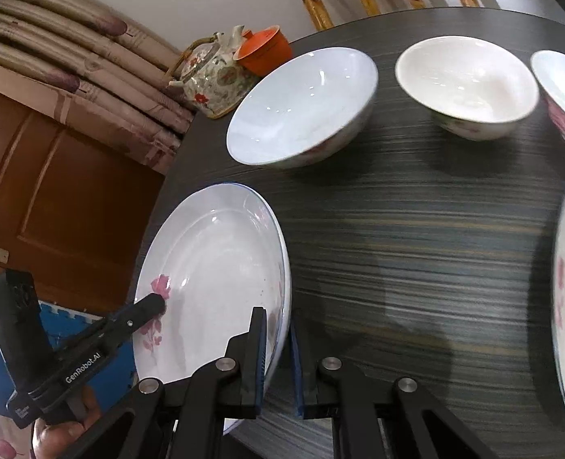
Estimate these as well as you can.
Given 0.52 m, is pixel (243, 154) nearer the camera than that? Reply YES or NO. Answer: YES
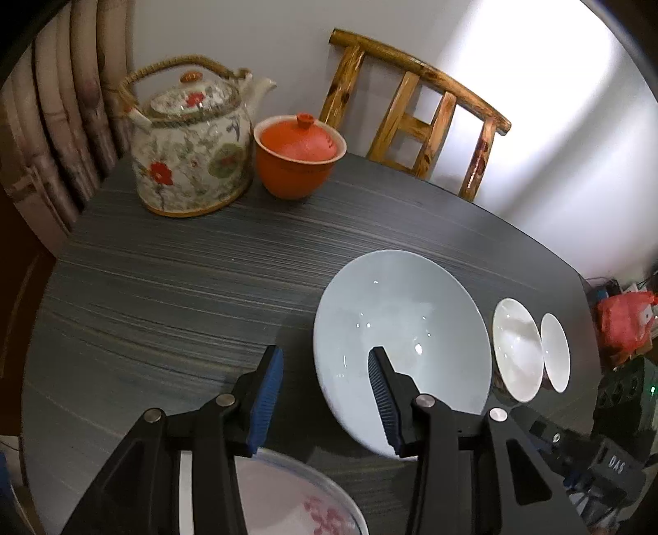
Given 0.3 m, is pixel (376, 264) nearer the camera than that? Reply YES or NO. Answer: YES
